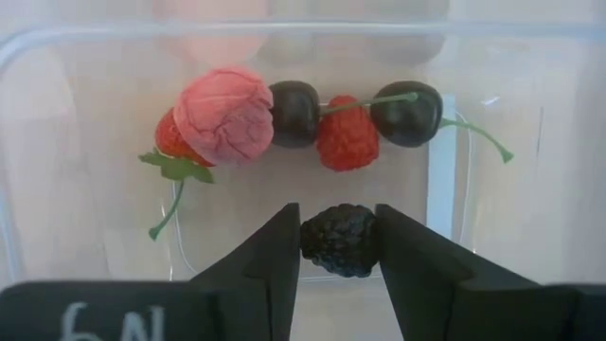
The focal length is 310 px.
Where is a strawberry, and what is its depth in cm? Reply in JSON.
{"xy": [171, 142], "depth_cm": 9.9}
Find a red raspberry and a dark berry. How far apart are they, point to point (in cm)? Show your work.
Red raspberry: at (347, 134), depth ≈ 10.5 cm
Dark berry: at (340, 241), depth ≈ 9.7 cm
Offset across the image ≈ 3.5 cm
Depth offset = 10.5 - 9.7 = 0.8 cm
Total distance = √(offset across the image² + depth offset²) = √(3.5² + 0.8²) = 3.6 cm
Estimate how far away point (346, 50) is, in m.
0.119
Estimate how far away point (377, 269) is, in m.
0.134
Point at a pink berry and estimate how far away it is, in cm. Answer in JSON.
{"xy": [225, 114], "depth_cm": 8.1}
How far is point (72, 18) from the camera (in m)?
0.109
